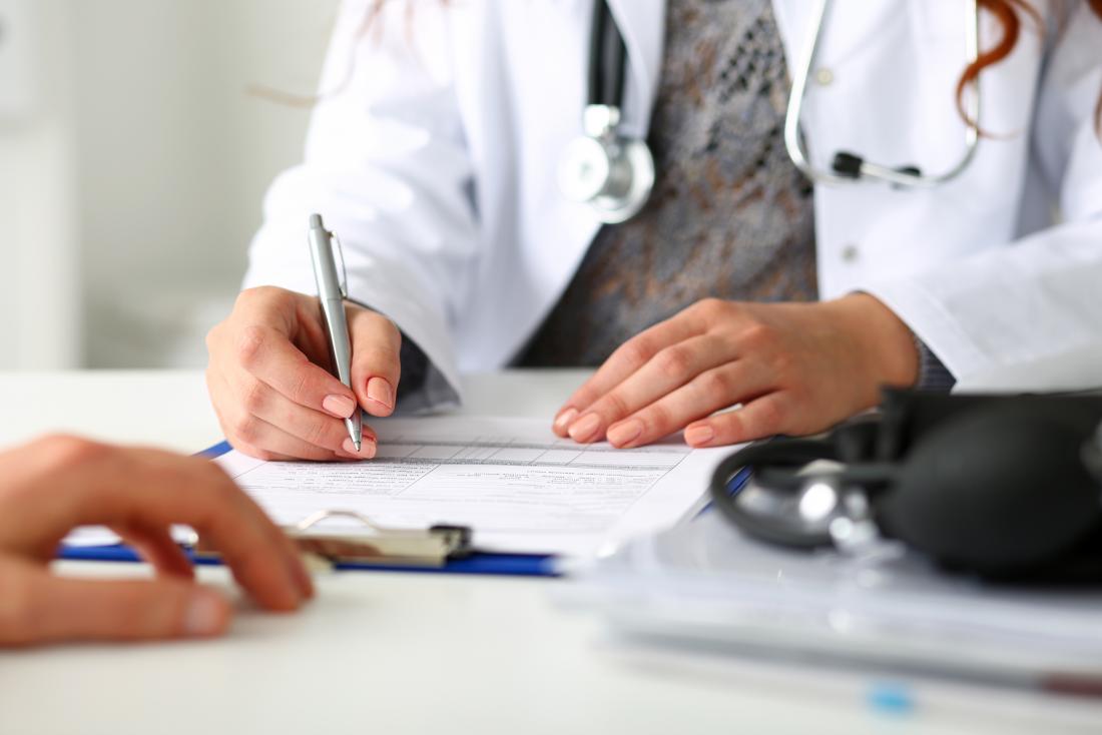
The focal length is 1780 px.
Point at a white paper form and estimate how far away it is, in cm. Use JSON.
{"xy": [491, 483], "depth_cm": 81.8}
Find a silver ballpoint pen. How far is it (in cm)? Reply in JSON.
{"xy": [334, 314], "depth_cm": 91.1}
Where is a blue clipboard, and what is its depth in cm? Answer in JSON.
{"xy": [450, 569], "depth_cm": 70.3}
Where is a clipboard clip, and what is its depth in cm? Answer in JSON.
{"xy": [373, 541], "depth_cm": 70.6}
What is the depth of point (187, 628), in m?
0.632
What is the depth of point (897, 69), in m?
1.254
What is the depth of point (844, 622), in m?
0.585
